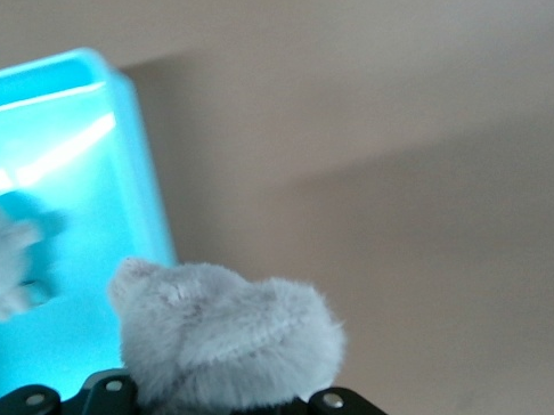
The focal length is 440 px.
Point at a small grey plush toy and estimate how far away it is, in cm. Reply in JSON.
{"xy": [220, 340], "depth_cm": 11.5}
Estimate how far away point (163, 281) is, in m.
0.139
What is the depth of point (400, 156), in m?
0.371
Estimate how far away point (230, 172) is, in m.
0.381
